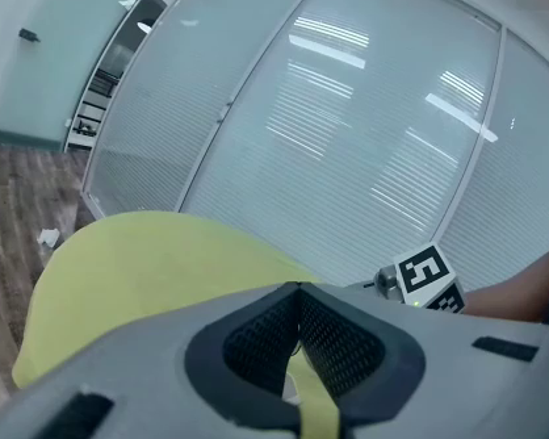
Operator: Depth estimate for the spot at pixel <453, 69>, please. Give it in centimeters. Return JSON.
Robot: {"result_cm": 51.7}
Operator: distance from the spot at pixel <436, 197> to the spot at pixel <183, 121>? Give it in centimeters. Return JSON.
Robot: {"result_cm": 126.5}
Operator: How long would a straight line from the spot at pixel <212, 72> to the spot at pixel <367, 96> be? Give it in centimeters. Return JSON.
Robot: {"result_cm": 79.9}
